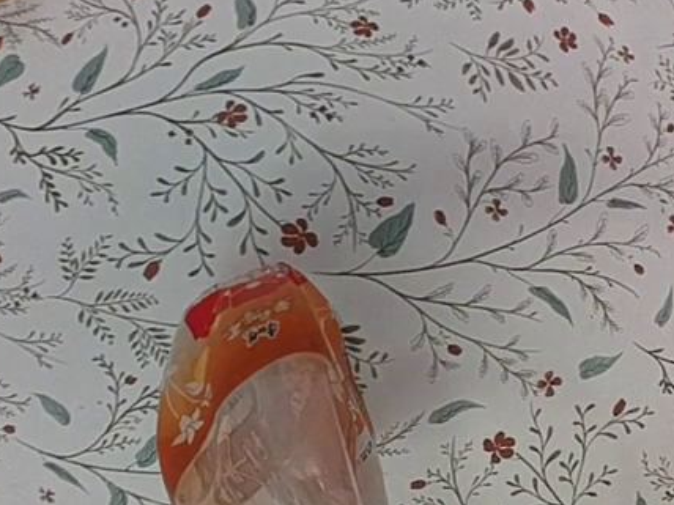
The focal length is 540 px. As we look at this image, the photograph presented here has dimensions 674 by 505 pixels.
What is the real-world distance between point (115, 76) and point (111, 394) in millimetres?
179

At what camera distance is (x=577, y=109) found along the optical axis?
297 mm

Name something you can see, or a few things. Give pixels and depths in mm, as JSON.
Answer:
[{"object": "squat orange bottle", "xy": [268, 414], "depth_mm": 118}]

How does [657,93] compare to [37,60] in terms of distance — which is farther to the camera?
[657,93]

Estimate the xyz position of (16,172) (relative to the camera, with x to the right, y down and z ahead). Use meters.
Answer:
(-0.184, -0.049, 0.270)

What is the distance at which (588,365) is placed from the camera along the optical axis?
0.942 feet

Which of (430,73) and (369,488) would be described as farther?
(430,73)

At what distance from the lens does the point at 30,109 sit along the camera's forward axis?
0.895 feet

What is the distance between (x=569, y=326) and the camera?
28.8 centimetres

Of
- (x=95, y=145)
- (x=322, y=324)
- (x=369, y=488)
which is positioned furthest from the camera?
(x=95, y=145)

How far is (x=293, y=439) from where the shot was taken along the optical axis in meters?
0.113

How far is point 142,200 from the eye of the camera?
27.4 cm

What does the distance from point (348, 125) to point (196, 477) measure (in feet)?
0.692

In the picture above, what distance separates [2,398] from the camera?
0.260m

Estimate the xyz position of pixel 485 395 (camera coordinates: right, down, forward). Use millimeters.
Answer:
(83, 78, 281)

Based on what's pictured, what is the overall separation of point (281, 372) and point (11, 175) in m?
0.237

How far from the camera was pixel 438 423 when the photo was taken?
0.278 metres

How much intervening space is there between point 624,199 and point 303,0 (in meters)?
0.223
